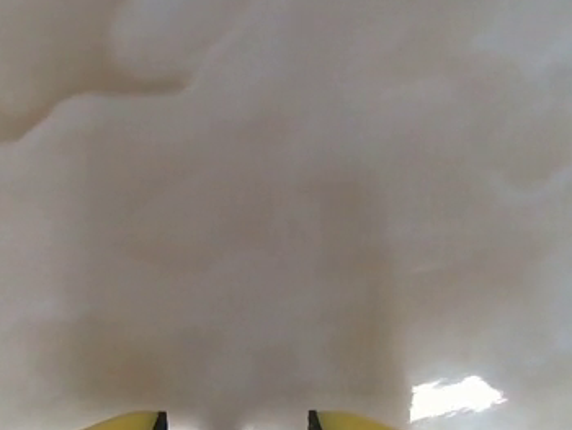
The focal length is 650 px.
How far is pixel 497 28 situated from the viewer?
0.314 feet

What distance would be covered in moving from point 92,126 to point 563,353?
83mm

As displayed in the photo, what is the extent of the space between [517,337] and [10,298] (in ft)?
0.267

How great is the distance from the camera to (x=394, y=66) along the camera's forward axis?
9.6 centimetres

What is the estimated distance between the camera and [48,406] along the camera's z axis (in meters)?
0.104

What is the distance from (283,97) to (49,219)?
0.134ft

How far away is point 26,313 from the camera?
10.1 cm

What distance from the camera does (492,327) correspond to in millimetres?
105

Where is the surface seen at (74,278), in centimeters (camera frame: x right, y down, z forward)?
(-3.4, 1.0, 10.0)

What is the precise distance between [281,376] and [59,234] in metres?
0.042

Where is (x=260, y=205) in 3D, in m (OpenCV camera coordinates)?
(-0.004, -0.002, 0.099)

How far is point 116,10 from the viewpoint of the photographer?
0.092m

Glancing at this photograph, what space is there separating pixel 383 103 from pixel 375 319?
1.33 inches

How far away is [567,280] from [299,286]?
0.138 ft

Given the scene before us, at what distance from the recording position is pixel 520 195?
3.98 inches

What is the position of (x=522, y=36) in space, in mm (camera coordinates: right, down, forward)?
(34, -26, 96)

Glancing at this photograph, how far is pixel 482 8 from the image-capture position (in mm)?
95

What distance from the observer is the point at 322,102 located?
0.317ft
